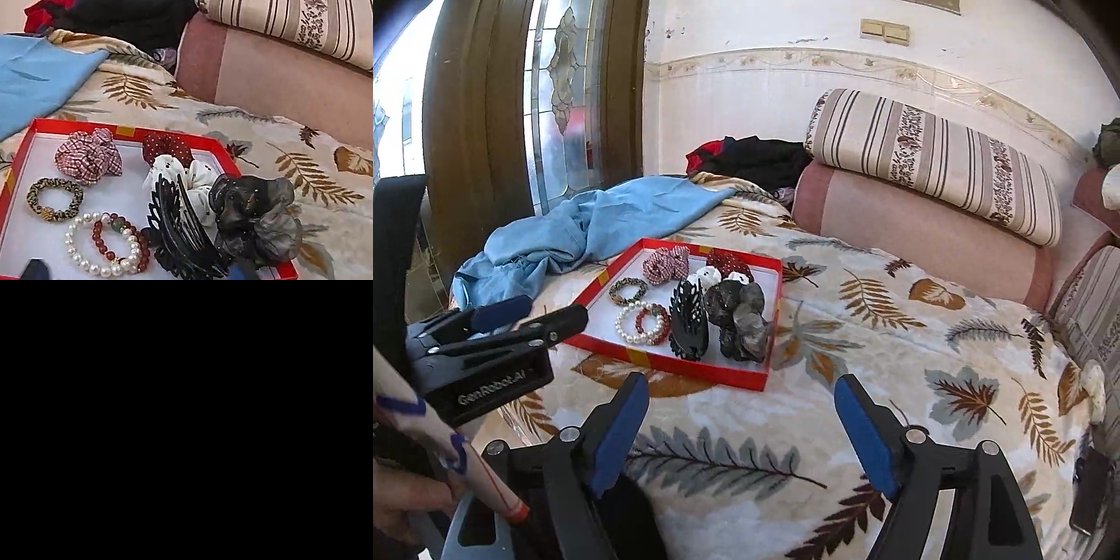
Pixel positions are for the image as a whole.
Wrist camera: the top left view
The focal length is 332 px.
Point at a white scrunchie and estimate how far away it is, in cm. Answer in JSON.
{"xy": [200, 179], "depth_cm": 35.3}
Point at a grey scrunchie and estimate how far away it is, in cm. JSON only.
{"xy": [256, 217], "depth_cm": 26.2}
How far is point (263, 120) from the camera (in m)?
0.668
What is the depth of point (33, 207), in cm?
30.5
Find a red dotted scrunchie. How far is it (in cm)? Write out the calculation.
Pixel: (168, 147)
Edges: (142, 149), (190, 149)
Size in pixels = 190 - 142 = 48 px
Actual size ≈ 5.7 cm
Depth = focal length · actual size / size in pixels = 332 · 5.7 / 48 = 39.4 cm
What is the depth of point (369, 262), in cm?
33.4
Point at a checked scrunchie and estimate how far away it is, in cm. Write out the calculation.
Pixel: (90, 157)
Edges: (56, 167), (116, 147)
Size in pixels = √((116 - 56)² + (167 - 147)²) = 63 px
Actual size ≈ 7.2 cm
Depth = focal length · actual size / size in pixels = 332 · 7.2 / 63 = 37.9 cm
